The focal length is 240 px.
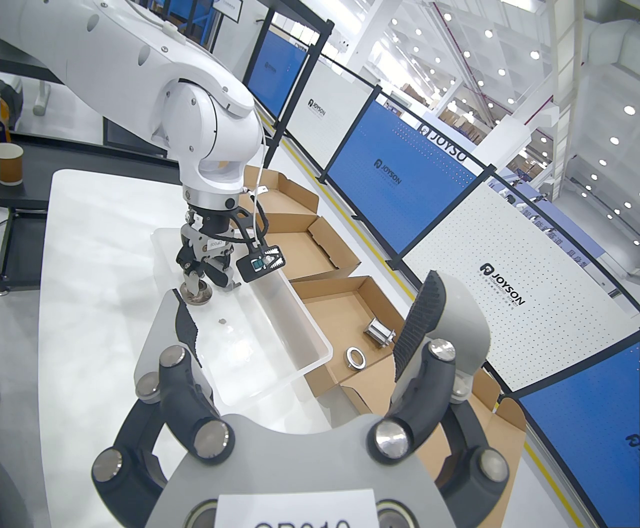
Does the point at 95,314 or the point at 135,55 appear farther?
the point at 95,314

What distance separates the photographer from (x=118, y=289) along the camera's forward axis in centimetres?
35.3

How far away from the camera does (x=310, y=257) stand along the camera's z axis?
67.7 centimetres

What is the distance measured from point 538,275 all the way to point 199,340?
94.6cm

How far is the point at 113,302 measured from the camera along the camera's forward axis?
1.109 feet

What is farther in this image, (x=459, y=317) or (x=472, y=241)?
(x=472, y=241)

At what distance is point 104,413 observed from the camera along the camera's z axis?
257 millimetres

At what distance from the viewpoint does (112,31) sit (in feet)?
0.63

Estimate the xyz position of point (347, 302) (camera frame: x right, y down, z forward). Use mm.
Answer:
(86, 102, 636)

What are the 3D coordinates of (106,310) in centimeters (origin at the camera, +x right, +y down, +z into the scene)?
(-29.3, 6.4, 32.6)

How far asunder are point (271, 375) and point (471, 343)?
14.34 inches

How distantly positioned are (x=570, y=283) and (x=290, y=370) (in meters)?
0.85

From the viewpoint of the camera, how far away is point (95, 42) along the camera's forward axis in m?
0.20

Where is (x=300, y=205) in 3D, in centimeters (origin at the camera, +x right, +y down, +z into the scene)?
(-4.7, -19.4, 80.0)

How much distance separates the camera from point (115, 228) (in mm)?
416

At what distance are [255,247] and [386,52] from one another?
19.942ft

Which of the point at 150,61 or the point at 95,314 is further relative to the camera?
the point at 95,314

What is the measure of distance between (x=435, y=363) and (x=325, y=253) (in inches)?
26.10

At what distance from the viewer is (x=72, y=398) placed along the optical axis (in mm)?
248

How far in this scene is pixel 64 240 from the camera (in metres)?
0.35

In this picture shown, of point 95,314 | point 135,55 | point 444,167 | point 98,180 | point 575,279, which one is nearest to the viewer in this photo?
point 135,55

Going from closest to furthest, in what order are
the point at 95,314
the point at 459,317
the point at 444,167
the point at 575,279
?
the point at 459,317
the point at 95,314
the point at 575,279
the point at 444,167

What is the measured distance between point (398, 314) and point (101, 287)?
0.61 m
